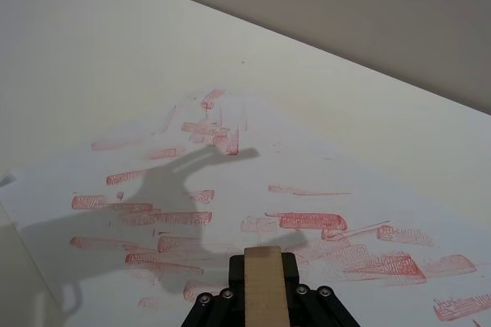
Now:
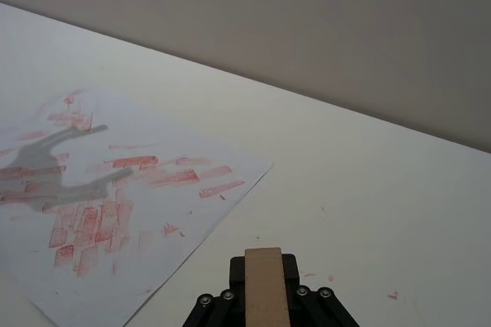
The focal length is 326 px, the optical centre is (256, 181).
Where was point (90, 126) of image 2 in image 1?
[237, 149]
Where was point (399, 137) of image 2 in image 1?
out of view
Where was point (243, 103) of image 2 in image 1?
[445, 136]
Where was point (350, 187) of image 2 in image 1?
out of view
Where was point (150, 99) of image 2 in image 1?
[311, 114]
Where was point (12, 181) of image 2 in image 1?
[140, 227]
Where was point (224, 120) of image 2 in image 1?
[425, 162]
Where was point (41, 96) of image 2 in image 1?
[172, 94]
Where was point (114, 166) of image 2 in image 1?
[278, 224]
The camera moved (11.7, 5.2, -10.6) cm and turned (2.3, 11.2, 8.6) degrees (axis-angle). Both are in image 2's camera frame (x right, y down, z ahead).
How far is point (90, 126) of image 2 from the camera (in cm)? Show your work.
Same point in image 1: (237, 149)
Lens distortion: small
Without the rotation = (237, 149) rotated by (-2.3, -11.2, -8.6) degrees = (168, 170)
Disparity in x = 168 - 90 = 78 px
Pixels from centre = 168 - 256 = -88 px
Depth = (focal length · move right - pixels from centre · move ahead) / disparity = (326 · 11.7 - (-88) · (-10.6)) / 78 = (3814.2 - 932.8) / 78 = 2881.4 / 78 = 36.9 cm
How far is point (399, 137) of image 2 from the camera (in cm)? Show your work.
Same point in image 1: out of view, so can't triangulate
Estimated depth ≈ 37.5 cm
